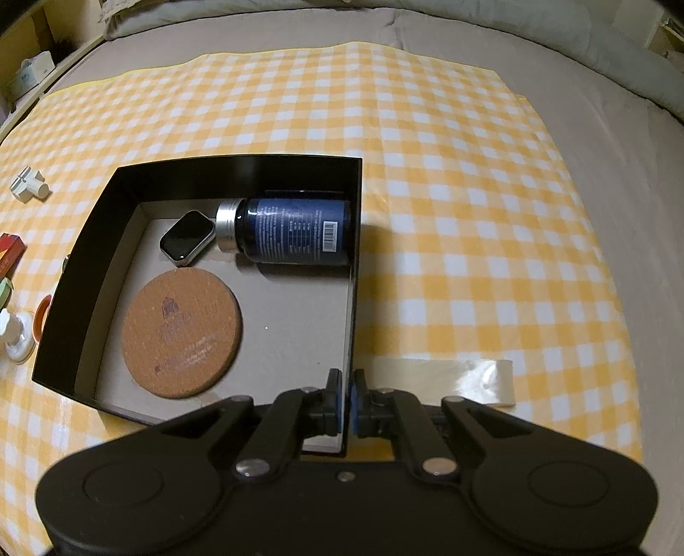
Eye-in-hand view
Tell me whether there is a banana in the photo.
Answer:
No, there isn't.
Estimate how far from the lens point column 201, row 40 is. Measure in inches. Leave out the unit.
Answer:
17.1
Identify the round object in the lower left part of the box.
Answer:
It is a brown, cork-like disc that looks like a coaster.
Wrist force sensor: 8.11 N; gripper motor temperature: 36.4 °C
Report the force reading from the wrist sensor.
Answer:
The wrist force sensor reads 8.11 N.
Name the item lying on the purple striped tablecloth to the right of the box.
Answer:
The cloth is yellow-and-white checked; a shiny, pale flat strip lies there.
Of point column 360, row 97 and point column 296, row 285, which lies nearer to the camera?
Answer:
point column 296, row 285
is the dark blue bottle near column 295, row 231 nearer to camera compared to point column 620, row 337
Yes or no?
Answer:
yes
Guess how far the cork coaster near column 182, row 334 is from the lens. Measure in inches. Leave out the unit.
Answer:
7.3
